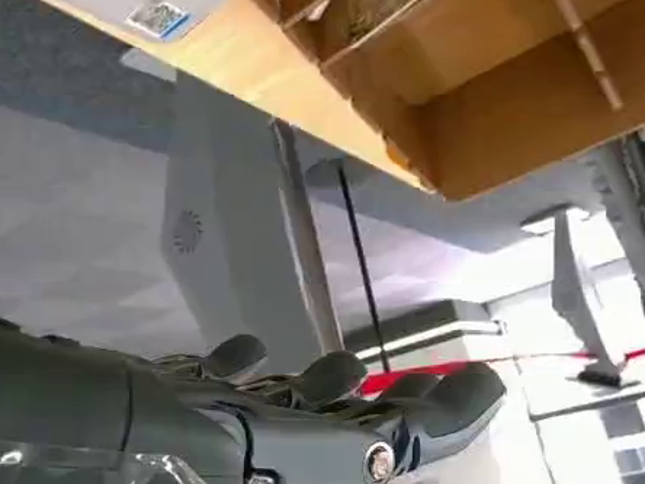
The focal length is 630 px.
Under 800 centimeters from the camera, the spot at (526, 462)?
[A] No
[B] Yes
[B]

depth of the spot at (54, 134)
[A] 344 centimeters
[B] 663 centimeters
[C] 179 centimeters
[C]

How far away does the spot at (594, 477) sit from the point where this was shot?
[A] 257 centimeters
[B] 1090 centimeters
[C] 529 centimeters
[C]

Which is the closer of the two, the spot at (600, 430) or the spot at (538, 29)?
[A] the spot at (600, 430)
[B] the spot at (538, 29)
[B]

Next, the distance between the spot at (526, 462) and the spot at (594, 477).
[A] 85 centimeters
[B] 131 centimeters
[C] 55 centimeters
[C]

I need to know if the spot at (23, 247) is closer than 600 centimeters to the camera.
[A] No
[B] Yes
[B]

